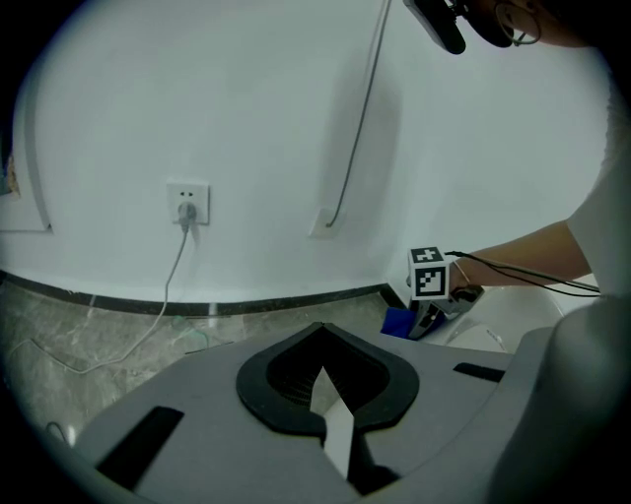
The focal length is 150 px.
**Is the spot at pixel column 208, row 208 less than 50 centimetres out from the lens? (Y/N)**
Y

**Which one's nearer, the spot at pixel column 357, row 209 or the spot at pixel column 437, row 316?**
the spot at pixel column 437, row 316

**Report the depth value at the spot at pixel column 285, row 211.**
35 centimetres

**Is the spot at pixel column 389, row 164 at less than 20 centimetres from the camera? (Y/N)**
N

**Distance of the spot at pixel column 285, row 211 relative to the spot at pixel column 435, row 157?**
57 centimetres

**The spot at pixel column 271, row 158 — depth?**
27 centimetres

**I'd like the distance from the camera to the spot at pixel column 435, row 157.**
41 centimetres

